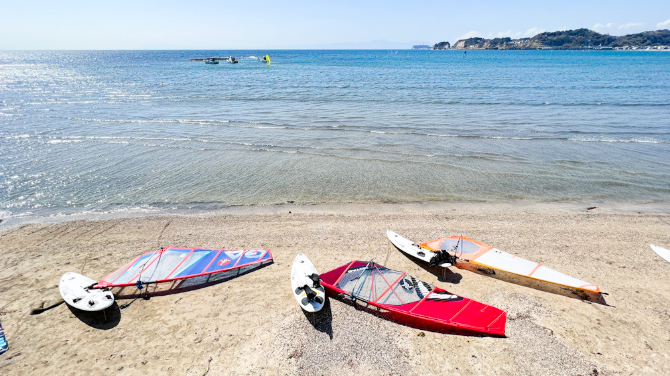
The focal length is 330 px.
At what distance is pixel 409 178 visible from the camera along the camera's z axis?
63.9ft

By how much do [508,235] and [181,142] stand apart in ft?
77.4

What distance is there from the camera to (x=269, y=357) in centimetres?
829

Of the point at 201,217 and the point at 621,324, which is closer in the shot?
the point at 621,324

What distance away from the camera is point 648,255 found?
12.2 m

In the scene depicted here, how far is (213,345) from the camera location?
870cm

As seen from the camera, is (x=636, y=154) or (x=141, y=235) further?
(x=636, y=154)

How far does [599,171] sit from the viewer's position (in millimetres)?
19781

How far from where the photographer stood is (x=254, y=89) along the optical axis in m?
50.7

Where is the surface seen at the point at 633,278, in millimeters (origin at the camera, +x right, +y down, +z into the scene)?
(9903, 3012, 10938)

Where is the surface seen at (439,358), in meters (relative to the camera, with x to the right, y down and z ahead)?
(2.60, 4.23, 8.19)

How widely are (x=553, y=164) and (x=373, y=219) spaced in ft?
45.3

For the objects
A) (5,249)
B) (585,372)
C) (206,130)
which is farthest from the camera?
(206,130)

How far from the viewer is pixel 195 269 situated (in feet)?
36.4

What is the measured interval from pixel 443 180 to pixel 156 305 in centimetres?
1533

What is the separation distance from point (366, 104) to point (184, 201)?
88.9 feet

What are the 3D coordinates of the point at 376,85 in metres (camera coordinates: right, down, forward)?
(6.76, -16.76, 54.06)

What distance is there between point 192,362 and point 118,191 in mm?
13487

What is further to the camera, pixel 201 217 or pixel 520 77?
pixel 520 77

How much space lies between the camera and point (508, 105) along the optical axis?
37156 mm

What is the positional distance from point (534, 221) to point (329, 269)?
978 cm

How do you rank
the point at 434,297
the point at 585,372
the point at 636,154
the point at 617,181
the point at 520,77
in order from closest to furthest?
the point at 585,372 < the point at 434,297 < the point at 617,181 < the point at 636,154 < the point at 520,77

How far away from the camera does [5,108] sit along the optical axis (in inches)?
1505
